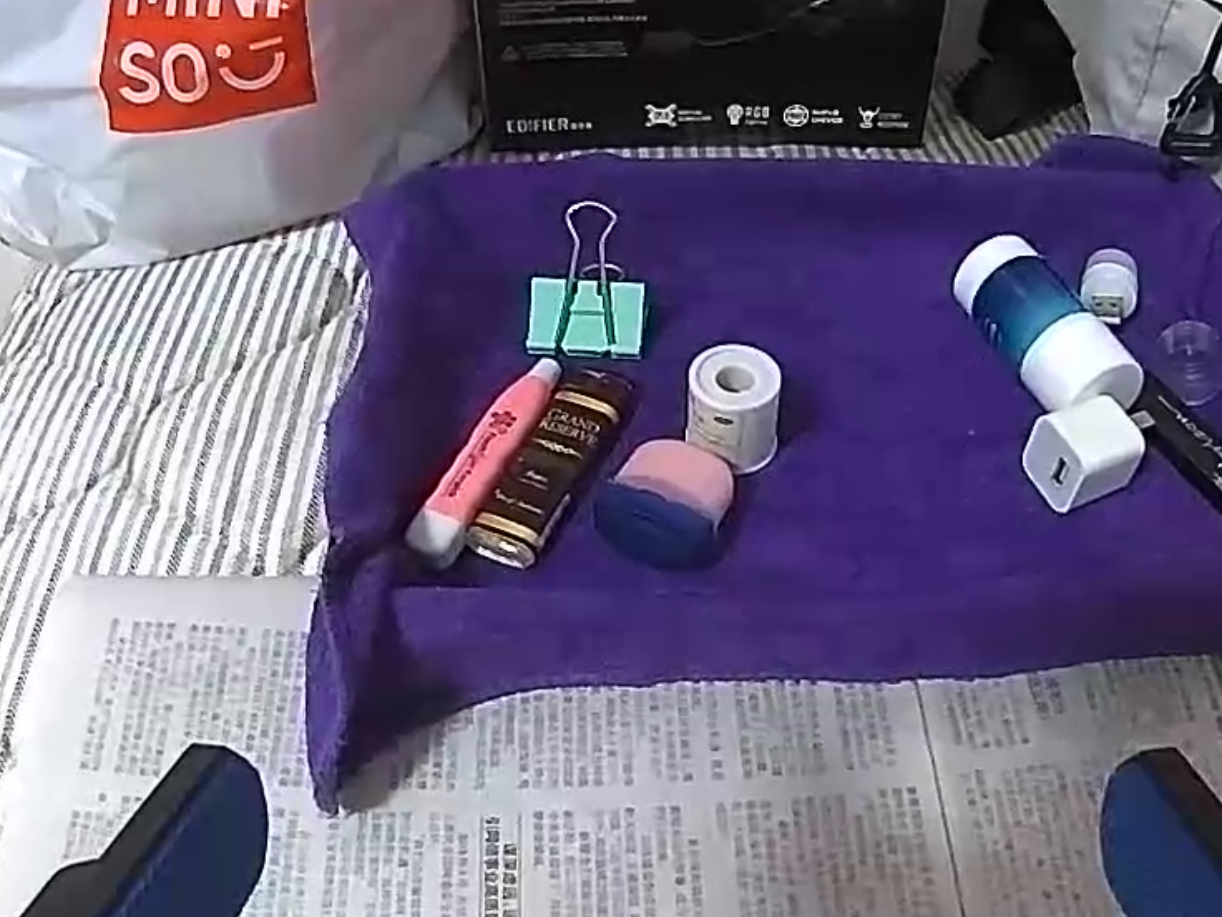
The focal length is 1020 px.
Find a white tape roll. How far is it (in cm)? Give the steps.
Location: (738, 406)
Edges: (730, 465), (737, 344)
Span in the image = √((737 − 730)² + (465 − 344)²) = 121 px
Actual span ≈ 3.8 cm
Distance from the camera = focal length × actual span ÷ span in the image = 1020 × 3.8 ÷ 121 = 32.0 cm
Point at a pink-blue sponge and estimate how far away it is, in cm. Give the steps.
Location: (671, 494)
Edges: (602, 488), (728, 517)
Span in the image = √((728 − 602)² + (517 − 488)²) = 129 px
Actual span ≈ 3.8 cm
Distance from the camera = focal length × actual span ÷ span in the image = 1020 × 3.8 ÷ 129 = 30.0 cm
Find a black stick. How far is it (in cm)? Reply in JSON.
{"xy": [1212, 456], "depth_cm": 32.0}
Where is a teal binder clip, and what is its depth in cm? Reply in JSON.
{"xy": [590, 309], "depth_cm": 35.9}
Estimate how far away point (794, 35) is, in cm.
42.4
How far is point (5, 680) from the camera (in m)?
0.274
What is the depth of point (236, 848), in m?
0.098
